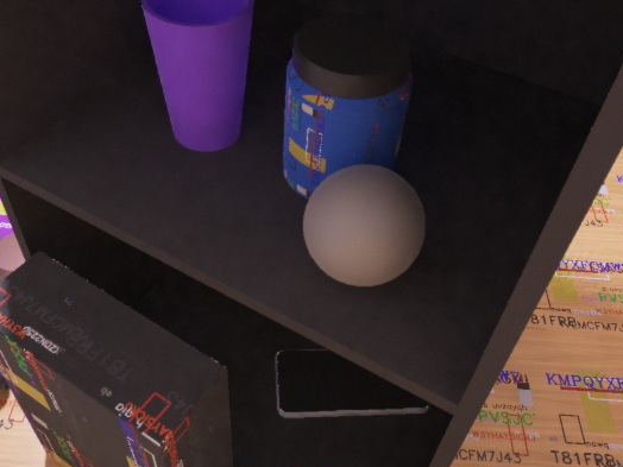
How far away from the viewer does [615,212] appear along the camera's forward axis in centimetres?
81.9

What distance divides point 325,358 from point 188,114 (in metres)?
0.298

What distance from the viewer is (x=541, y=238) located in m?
0.238

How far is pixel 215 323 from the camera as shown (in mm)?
658

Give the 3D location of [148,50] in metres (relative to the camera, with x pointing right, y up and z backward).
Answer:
(-0.128, 0.143, -0.519)

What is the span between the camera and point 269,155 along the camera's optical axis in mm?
450

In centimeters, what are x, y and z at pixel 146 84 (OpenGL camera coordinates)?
(-12.3, 11.1, -49.5)

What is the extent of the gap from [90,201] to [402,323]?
205 millimetres

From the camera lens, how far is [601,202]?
2.718 ft

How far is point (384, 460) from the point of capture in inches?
22.57

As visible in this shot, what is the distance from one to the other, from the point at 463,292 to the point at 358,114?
0.118 m

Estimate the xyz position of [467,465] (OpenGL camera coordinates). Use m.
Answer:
(0.139, -0.206, -0.586)

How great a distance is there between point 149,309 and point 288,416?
0.183m

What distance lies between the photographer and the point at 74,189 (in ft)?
1.366

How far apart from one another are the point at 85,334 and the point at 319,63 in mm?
215

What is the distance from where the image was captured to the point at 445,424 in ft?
1.969

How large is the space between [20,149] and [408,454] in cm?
40.0

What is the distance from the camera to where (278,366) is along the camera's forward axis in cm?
62.0
